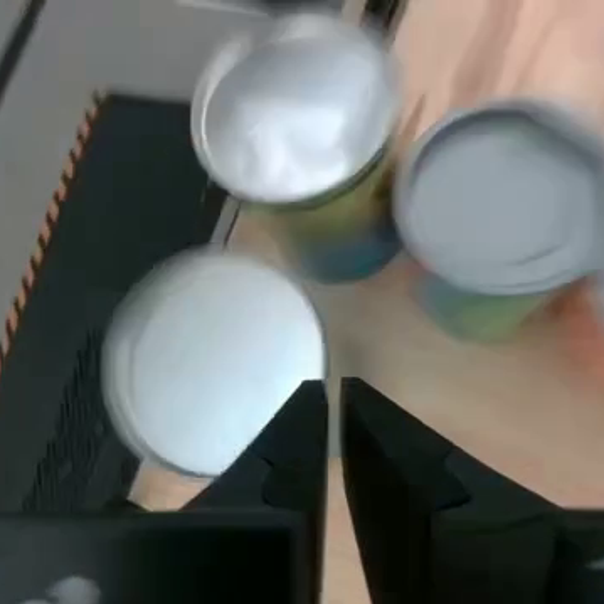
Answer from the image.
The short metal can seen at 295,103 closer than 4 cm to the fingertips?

No.

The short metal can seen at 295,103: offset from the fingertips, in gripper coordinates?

Left by 0.6 cm, up by 5.7 cm, forward by 7.4 cm.

